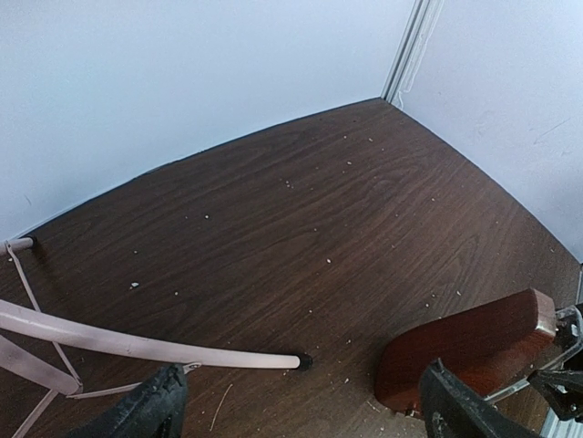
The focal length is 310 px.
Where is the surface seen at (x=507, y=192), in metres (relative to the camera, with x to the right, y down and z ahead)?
(0.545, -0.096, 0.676)

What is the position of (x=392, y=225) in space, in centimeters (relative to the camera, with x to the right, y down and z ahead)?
(14.6, -0.4, 47.3)

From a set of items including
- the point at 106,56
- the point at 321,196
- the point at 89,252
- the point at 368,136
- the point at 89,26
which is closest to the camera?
the point at 89,26

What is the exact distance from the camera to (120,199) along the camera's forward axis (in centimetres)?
40.4

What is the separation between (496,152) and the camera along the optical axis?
66.0 centimetres

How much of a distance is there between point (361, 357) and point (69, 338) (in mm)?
298

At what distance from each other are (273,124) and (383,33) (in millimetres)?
357

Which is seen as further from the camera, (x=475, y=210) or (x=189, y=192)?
(x=475, y=210)

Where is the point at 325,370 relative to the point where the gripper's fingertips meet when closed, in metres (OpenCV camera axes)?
(0.027, 0.104, 0.221)

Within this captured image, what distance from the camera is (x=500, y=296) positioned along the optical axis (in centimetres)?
42.3

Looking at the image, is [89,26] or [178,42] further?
[178,42]

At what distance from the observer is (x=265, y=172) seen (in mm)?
494

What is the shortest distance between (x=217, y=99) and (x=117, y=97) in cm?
16.9

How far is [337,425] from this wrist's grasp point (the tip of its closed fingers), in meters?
0.242

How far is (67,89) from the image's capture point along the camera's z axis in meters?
0.279

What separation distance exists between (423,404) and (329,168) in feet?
1.551

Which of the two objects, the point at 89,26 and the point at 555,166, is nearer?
the point at 89,26

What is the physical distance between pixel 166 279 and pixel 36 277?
191mm

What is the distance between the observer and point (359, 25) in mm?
547

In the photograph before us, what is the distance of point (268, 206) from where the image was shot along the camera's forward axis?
1.469 ft

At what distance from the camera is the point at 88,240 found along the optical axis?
1.153 ft

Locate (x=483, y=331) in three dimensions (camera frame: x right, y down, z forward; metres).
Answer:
(0.147, 0.083, 0.208)

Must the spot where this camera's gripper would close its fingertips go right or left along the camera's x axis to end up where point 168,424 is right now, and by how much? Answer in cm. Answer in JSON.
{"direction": "left", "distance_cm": 4.4}

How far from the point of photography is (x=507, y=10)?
1.515 ft

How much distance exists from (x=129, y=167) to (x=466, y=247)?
572 mm

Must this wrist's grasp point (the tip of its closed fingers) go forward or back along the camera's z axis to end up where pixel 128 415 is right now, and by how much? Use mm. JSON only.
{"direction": "back", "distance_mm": 33}

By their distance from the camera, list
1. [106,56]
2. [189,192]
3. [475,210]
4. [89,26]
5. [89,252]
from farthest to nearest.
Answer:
[475,210]
[189,192]
[89,252]
[106,56]
[89,26]
